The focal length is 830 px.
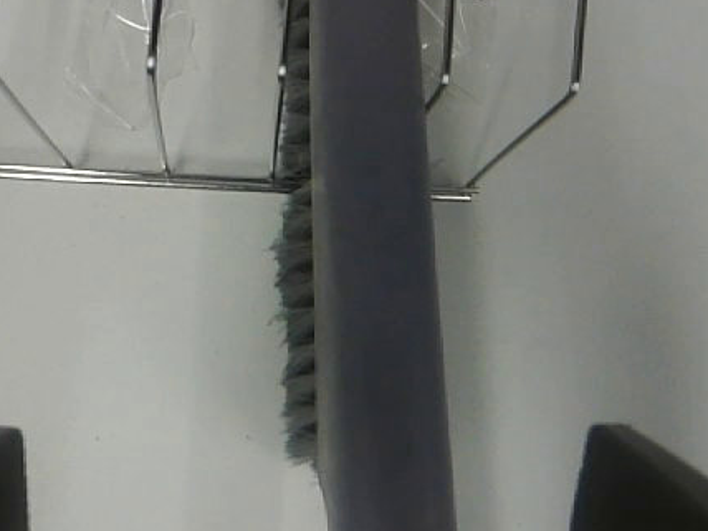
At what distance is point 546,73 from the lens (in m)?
0.332

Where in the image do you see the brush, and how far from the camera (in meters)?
(376, 316), 0.199 meters

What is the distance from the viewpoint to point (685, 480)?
101 millimetres

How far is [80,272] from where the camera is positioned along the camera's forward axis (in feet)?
0.991

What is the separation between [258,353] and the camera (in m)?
0.307

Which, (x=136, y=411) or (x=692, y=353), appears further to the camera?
(x=692, y=353)

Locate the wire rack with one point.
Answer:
(22, 66)

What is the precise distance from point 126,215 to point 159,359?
0.055m

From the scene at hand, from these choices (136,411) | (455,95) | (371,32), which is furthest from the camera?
(455,95)

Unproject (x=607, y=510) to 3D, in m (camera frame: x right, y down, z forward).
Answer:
(0.033, 0.032, 0.110)

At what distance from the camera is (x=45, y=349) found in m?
0.298

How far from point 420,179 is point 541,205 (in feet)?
0.421

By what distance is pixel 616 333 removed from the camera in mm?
326

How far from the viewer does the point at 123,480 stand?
0.976 feet

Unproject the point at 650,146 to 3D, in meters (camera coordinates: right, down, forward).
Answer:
(0.116, -0.047, 0.334)

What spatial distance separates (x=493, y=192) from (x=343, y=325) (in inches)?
5.59

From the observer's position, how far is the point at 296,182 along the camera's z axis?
1.031 ft

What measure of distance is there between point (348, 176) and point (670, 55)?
0.190 meters

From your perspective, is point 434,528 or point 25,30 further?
point 25,30
